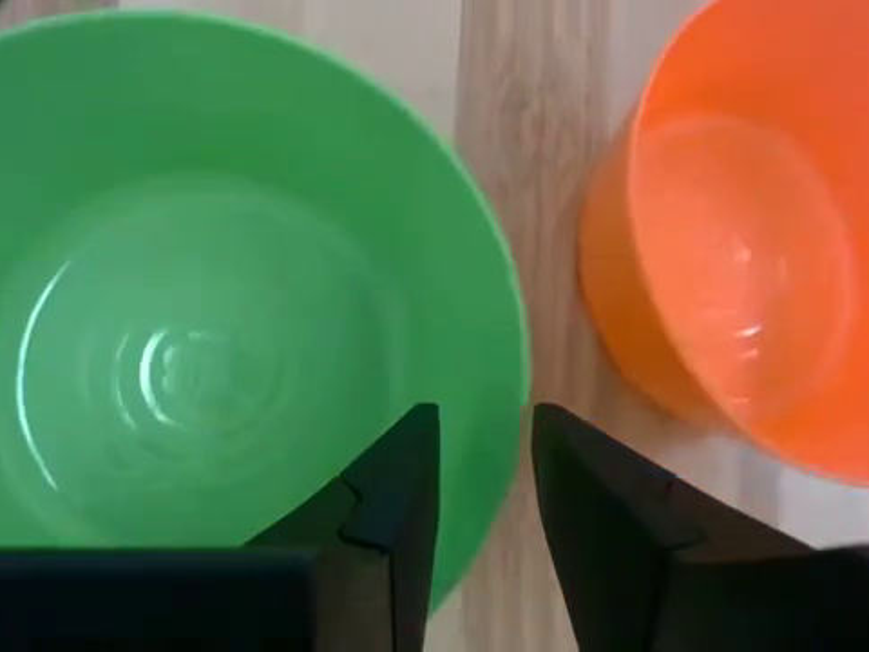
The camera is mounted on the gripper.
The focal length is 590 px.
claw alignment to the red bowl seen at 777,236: right by 3.7in and up by 0.9in
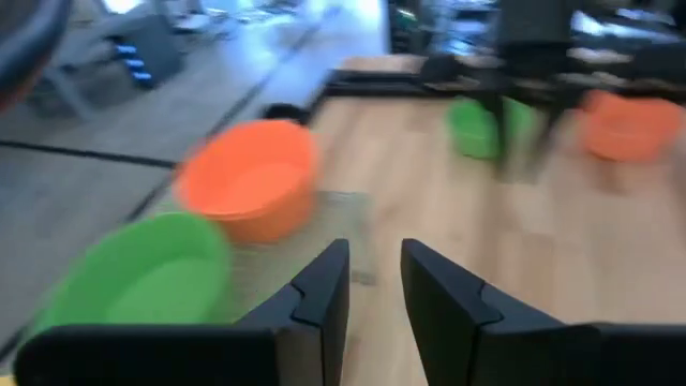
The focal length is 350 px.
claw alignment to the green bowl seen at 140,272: left by 6.6in and down by 3.5in
